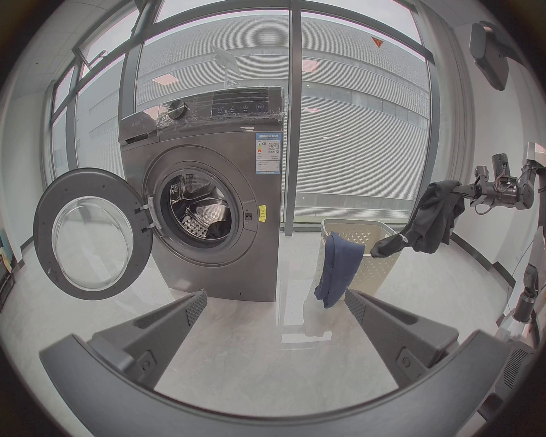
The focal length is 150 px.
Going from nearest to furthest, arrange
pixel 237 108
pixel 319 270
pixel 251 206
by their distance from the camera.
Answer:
pixel 237 108 → pixel 251 206 → pixel 319 270

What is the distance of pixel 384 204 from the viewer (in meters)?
1.273

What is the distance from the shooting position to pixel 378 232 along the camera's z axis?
705 millimetres

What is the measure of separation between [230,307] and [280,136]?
729mm

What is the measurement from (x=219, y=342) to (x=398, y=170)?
1.838 metres

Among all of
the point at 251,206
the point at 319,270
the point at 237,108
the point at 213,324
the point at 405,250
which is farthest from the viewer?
the point at 405,250

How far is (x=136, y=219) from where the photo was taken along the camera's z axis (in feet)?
1.315

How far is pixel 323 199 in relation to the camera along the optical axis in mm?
1252

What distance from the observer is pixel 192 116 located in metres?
0.320

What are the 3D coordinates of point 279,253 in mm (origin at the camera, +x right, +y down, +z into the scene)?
(48, 244, 1026)

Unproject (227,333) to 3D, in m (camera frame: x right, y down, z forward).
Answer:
(-0.192, 0.482, 0.505)

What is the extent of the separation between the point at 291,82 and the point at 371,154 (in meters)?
0.862

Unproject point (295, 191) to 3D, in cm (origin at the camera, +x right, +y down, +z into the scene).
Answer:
(16.5, -20.0, 106.1)

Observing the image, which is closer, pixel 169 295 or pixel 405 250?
pixel 169 295

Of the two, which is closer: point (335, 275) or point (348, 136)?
point (335, 275)

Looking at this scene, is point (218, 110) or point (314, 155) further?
point (314, 155)

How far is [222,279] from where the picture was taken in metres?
0.584

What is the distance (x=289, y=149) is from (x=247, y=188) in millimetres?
661

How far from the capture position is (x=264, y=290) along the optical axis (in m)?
0.606

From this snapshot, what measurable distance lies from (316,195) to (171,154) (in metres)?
1.102

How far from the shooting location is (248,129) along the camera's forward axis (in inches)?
13.52

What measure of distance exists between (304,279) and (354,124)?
121.2 centimetres

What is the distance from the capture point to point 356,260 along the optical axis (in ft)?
1.539
